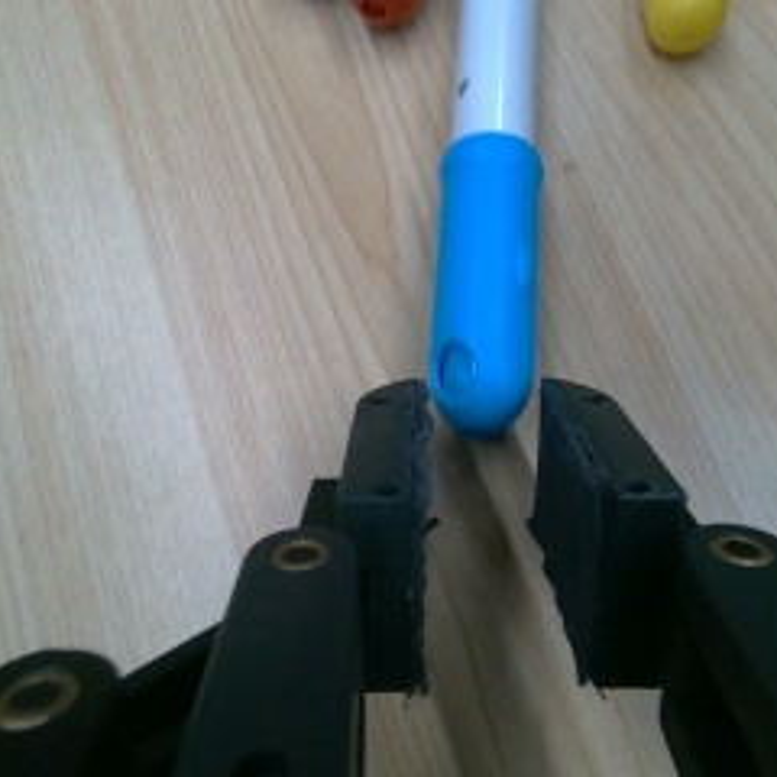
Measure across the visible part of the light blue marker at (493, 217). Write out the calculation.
Physical size ≈ 1.7 cm
Endpoints: (437, 216), (538, 219)
Size in pixels = √((538 − 437)² + (219 − 216)²) = 101 px
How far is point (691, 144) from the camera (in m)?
0.132
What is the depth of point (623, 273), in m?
0.124
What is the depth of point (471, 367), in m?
0.091
